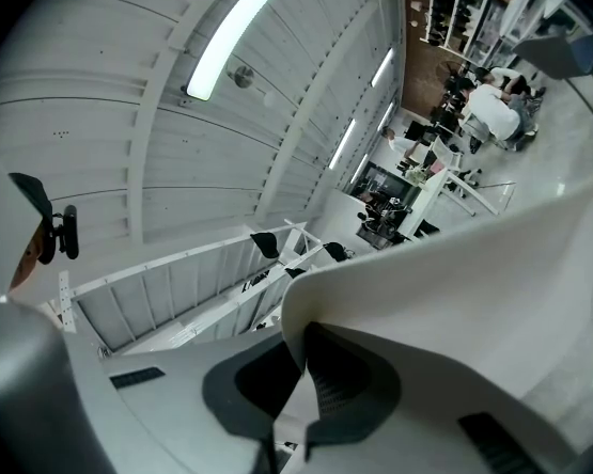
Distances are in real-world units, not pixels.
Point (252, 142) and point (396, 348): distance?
Just about 2.44 m.
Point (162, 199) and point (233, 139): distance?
Just about 1.05 m.
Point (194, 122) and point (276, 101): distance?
Just about 1.11 m.
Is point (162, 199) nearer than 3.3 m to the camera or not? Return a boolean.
true
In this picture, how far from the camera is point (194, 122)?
I'd estimate 1.28 m.
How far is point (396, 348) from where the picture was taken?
I'd estimate 0.06 m.
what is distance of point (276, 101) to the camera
Depth: 1.82 m.
